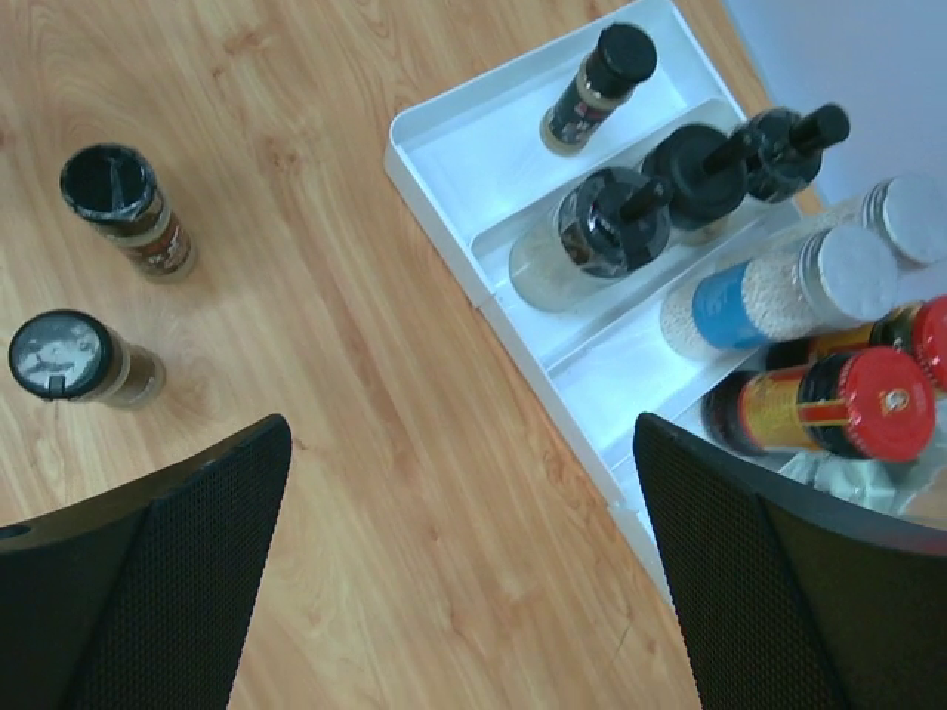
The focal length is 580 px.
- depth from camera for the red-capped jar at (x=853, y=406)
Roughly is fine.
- 32 cm.
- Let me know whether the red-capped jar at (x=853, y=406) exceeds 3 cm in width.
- Yes.
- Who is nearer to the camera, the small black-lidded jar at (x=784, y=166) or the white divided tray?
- The small black-lidded jar.
